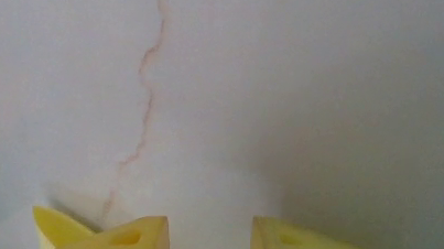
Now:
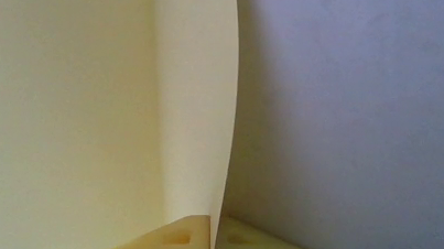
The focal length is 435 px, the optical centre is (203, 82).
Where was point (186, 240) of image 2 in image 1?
on the gripper
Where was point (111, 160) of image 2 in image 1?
out of view
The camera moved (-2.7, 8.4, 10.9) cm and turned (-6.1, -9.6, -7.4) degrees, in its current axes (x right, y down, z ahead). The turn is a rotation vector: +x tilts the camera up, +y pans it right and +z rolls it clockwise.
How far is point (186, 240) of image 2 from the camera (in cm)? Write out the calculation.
Match in image 1: it moves with the camera, so can't triangulate
Depth ≈ 8.1 cm
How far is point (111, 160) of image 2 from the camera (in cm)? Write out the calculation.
Match in image 1: out of view, so can't triangulate
Depth ≈ 10.7 cm
